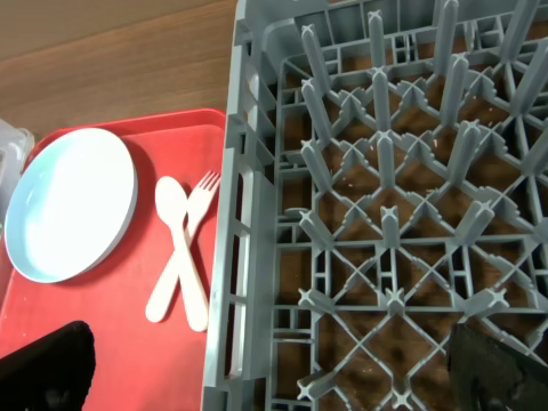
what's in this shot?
A grey dish rack on a wooden surface beside a red tray holding a pale plate or bowl and a white spoon and fork, with dark gripper fingers at the bottom edges.
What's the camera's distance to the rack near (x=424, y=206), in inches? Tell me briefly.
It's roughly 11.4 inches from the lens.
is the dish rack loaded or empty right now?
Empty
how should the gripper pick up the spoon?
Pinch it lightly by the handle and lift slowly, since it's crossed with the fork and could drag it along.
